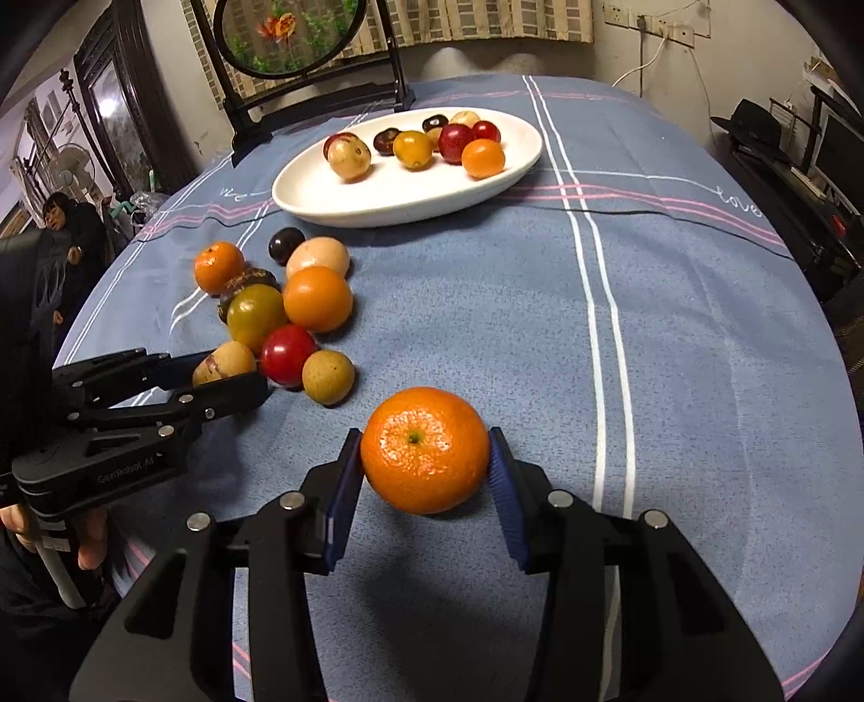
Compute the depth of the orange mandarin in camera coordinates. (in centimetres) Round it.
It's roughly 10cm from the lens.

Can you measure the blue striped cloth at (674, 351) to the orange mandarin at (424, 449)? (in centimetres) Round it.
Close to 14cm.

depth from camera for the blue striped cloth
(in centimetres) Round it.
The camera is 14cm from the blue striped cloth.

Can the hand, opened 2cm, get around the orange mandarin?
no

